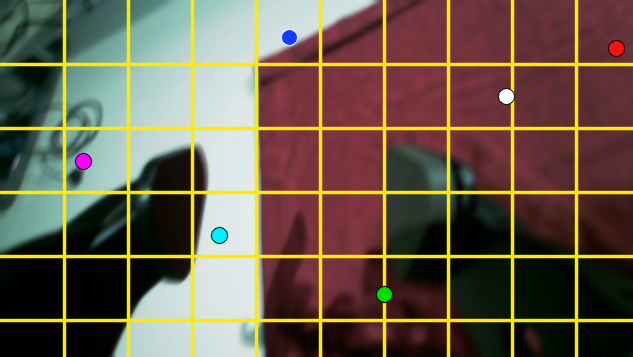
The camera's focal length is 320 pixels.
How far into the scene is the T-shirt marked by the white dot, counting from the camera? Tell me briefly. 8.8 in.
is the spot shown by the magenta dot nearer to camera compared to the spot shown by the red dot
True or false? false
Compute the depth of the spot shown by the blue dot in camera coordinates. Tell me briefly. Approximately 13.5 in.
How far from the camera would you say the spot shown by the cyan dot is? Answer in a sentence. The depth is 11.0 in.
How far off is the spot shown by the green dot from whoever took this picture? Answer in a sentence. It's 8.0 in away.
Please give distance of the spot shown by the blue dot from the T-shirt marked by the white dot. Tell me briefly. Around 8.6 in, point to point.
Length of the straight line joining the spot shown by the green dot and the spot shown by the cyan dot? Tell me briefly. Just about 6.0 in.
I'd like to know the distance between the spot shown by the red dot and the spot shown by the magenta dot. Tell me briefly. Roughly 22.0 in.
